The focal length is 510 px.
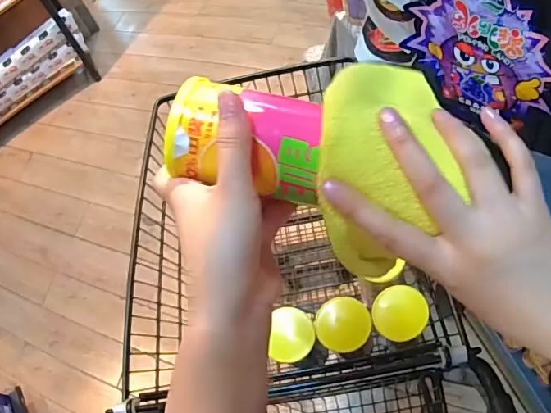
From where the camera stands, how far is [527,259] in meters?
0.262

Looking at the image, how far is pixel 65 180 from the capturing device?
189.9cm

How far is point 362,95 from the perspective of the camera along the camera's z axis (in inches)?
12.17

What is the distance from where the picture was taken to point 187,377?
0.274 meters

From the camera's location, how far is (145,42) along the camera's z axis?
212.3cm

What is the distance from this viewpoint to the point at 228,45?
2.037 m

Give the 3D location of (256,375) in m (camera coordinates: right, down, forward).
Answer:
(-0.012, 0.099, 0.286)

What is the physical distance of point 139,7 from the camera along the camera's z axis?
90.12 inches

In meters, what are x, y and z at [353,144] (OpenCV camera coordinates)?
(0.044, -0.035, 0.281)

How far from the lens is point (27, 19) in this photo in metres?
2.044

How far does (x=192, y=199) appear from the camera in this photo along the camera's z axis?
11.71 inches
